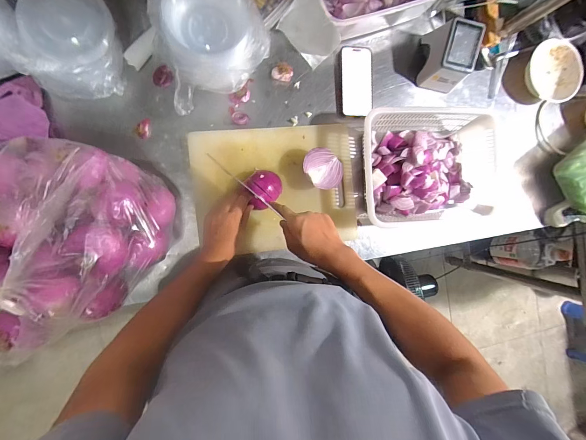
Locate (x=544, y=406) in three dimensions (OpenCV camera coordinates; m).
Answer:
(0.250, 0.186, 0.293)

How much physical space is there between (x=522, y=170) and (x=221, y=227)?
0.808 metres

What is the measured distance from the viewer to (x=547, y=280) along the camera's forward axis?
1.507 meters

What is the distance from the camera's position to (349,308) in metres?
0.379

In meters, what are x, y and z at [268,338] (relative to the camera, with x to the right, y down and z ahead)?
(-0.024, 0.119, 0.296)

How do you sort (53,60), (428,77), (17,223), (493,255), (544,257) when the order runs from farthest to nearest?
1. (493,255)
2. (544,257)
3. (428,77)
4. (53,60)
5. (17,223)

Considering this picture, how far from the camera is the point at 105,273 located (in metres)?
0.453

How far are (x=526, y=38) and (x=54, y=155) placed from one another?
39.31 inches

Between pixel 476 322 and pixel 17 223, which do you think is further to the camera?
pixel 476 322

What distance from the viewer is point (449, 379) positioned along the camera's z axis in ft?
1.257

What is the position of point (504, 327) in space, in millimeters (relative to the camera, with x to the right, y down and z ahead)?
(1224, 622, 1696)

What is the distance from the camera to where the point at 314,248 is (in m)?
0.487

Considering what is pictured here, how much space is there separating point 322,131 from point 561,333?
200.8 cm

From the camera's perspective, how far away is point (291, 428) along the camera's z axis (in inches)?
8.13

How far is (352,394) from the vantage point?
0.770 feet

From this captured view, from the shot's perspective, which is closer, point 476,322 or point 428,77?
point 428,77

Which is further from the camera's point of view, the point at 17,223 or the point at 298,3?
the point at 298,3

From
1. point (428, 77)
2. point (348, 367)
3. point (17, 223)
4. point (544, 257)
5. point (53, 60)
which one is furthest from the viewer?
point (544, 257)

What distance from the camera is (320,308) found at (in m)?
0.344

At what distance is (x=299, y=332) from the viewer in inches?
12.10

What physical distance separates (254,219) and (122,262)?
0.880 feet

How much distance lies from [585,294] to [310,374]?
1166 millimetres

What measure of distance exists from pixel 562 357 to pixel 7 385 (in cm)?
283.1
